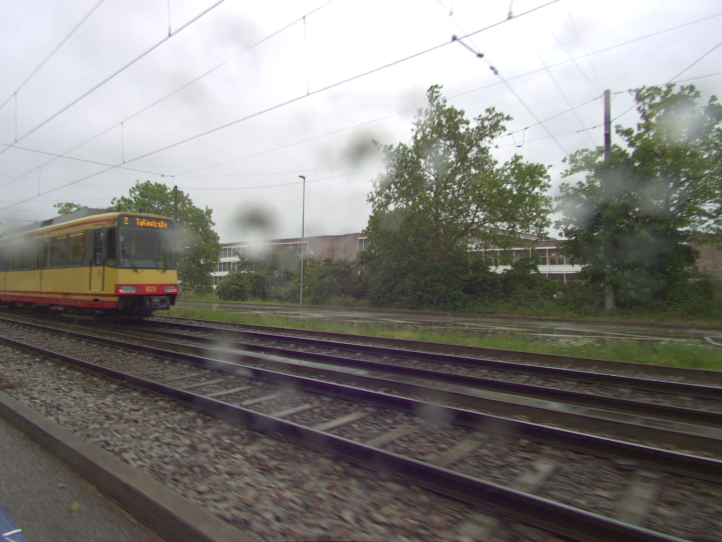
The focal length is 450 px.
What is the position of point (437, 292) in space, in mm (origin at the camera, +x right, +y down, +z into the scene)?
(4729, 1288, 28522)

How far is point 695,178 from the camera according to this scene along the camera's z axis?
22454 millimetres

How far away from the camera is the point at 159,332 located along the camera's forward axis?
13.9 meters

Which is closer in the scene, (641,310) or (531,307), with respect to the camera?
(641,310)

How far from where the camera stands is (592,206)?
2416cm

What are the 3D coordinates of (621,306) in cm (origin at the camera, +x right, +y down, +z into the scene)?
(1515, 198, 2732)

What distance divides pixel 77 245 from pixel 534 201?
23.2 m

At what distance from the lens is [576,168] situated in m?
26.6

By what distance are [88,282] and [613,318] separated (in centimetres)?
2397

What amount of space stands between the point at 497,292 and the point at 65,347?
77.6 feet

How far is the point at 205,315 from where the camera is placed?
632 inches

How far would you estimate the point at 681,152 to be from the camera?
20.7 metres

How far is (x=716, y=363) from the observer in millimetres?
7431

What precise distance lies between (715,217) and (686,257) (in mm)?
2351

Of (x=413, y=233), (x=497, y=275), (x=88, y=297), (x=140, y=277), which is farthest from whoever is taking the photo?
(x=413, y=233)

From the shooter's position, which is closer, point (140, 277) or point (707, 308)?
point (140, 277)

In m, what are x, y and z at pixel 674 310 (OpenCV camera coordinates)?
(15.21, 1.88, 22.97)

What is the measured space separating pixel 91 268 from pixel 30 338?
2.58 metres

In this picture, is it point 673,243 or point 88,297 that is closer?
point 88,297

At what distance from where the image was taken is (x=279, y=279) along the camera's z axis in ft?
172

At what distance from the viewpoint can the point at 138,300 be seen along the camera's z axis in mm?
12376

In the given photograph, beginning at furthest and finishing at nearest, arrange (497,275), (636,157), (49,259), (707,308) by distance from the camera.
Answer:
(497,275)
(636,157)
(707,308)
(49,259)

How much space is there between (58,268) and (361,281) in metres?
22.1
